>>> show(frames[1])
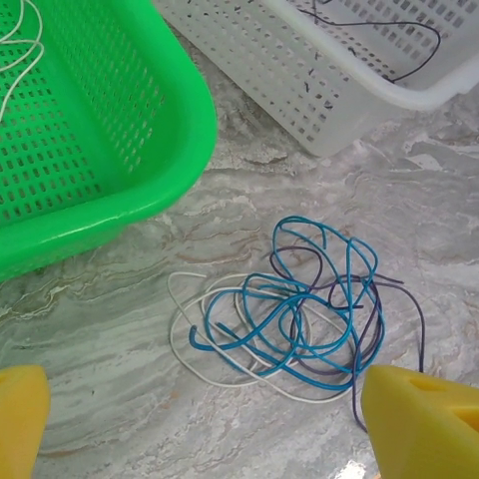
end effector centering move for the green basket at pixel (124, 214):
32 millimeters left, 13 millimeters up
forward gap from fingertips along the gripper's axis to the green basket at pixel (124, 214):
76 millimeters
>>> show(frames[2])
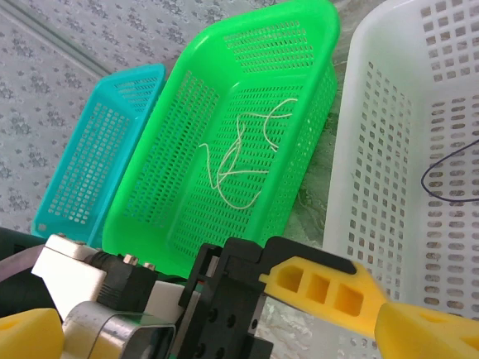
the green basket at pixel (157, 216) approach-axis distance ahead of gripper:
378 millimeters
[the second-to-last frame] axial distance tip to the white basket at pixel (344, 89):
198 millimeters
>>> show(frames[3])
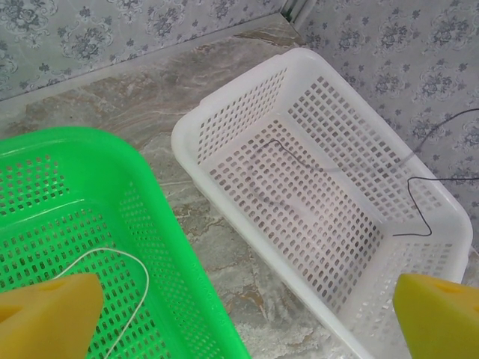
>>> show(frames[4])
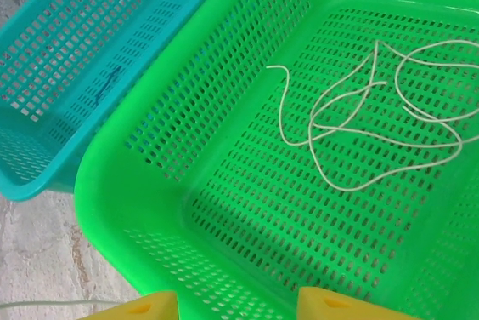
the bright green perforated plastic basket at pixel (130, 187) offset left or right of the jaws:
84 millimeters left
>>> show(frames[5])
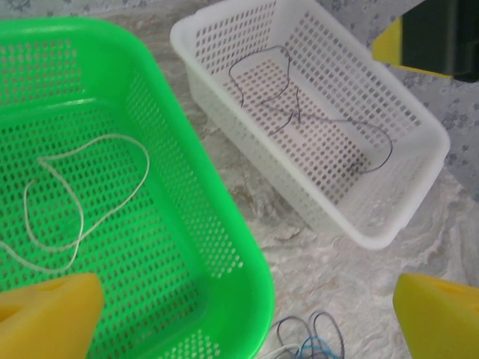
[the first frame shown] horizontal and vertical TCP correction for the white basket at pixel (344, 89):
89 millimeters right, 51 millimeters up
